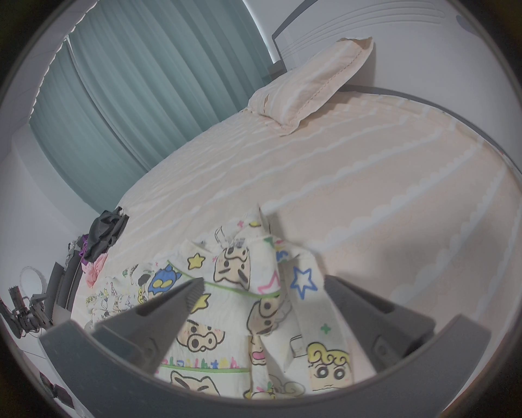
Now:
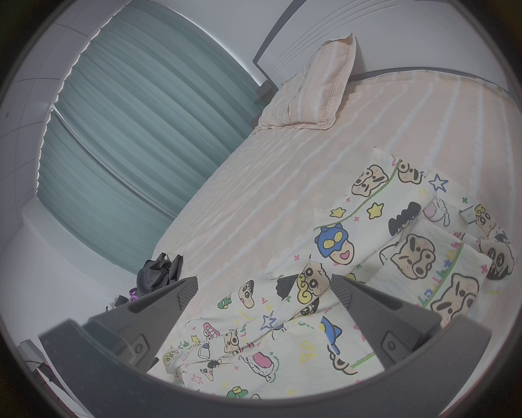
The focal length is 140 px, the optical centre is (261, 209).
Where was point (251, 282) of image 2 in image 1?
[136, 266]
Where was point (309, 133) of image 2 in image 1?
[267, 134]
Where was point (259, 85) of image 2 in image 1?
[273, 62]
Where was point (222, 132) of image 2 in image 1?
[218, 99]
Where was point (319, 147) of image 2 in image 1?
[256, 155]
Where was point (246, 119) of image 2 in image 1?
[248, 93]
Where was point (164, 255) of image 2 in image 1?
[120, 209]
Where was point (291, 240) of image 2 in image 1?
[172, 245]
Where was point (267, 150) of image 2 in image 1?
[231, 137]
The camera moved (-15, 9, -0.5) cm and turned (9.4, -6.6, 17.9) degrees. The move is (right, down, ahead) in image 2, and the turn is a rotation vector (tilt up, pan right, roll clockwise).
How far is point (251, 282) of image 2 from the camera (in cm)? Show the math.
In image 1: (136, 266)
Lens distortion: too large to triangulate
Estimated depth ≈ 20.6 cm
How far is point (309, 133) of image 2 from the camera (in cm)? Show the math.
In image 1: (267, 134)
Lens distortion: too large to triangulate
Estimated depth ≈ 39.8 cm
